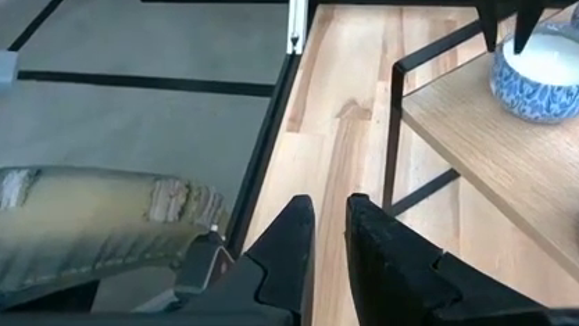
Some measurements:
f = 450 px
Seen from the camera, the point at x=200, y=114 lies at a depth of 67 in.
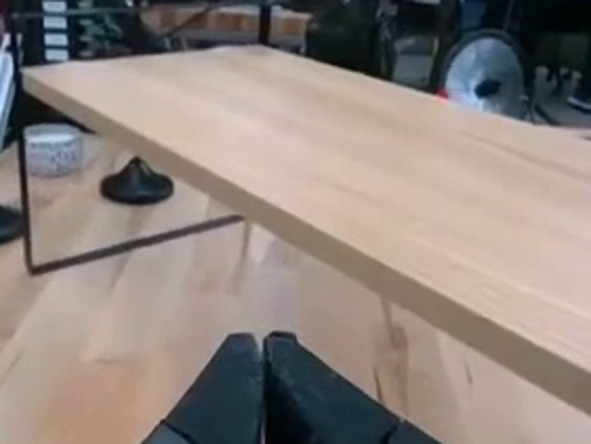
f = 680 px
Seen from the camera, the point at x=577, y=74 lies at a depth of 152 in.
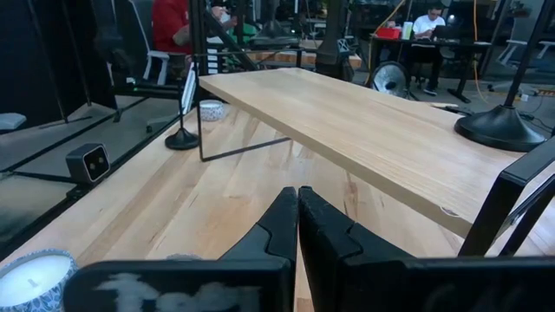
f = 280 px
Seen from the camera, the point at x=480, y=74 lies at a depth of 144 in.
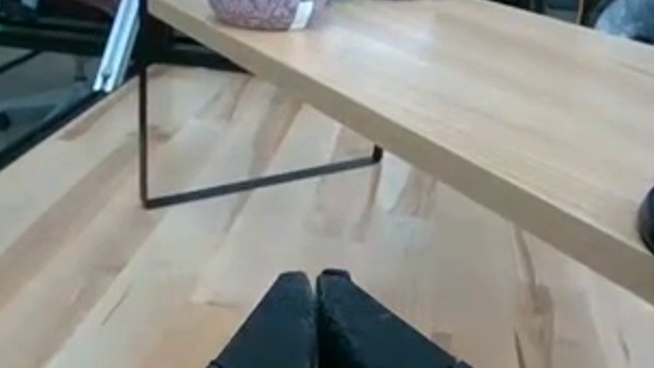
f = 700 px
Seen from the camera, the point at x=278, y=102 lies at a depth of 27 in.
